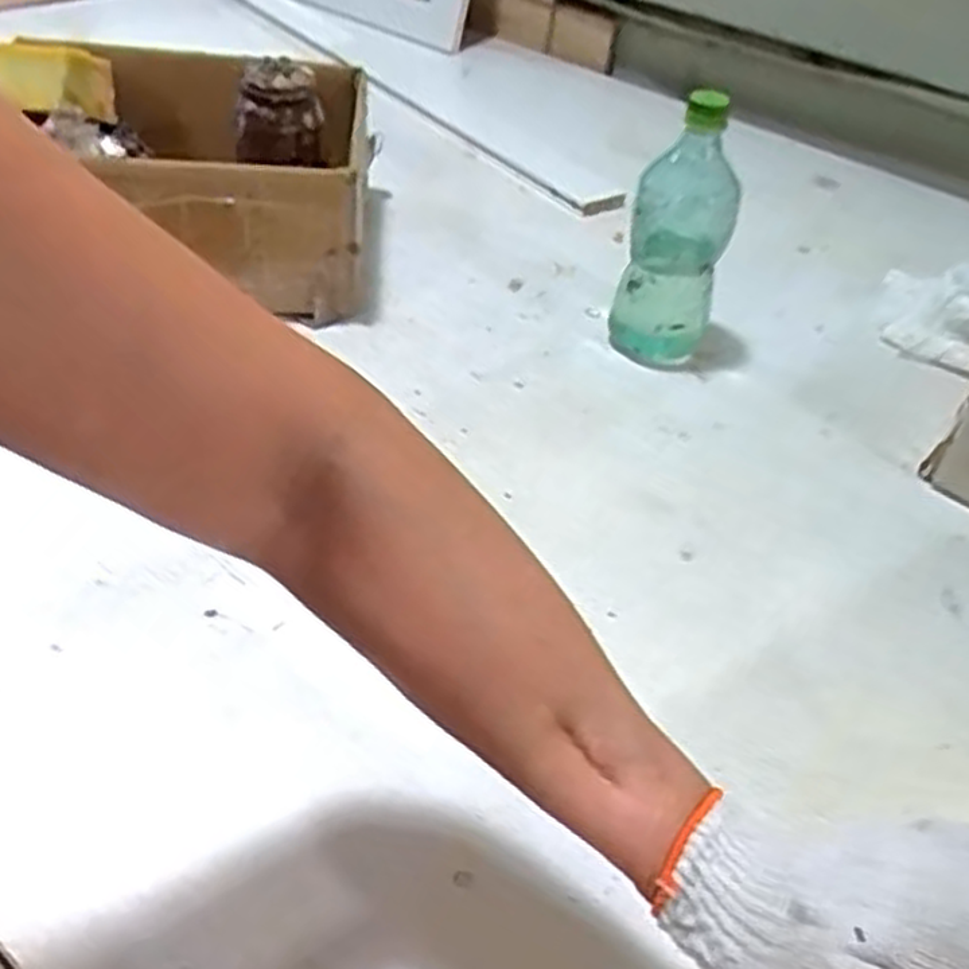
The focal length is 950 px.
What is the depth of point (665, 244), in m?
0.692
